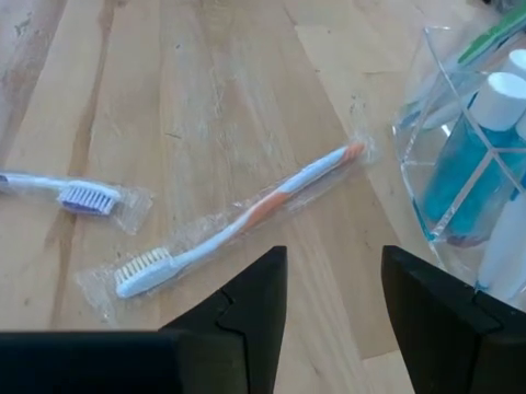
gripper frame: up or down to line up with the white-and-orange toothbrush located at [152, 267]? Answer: Down
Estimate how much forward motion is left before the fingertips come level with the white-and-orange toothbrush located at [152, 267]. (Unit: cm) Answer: 5.9 cm
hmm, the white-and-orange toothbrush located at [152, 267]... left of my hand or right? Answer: Left
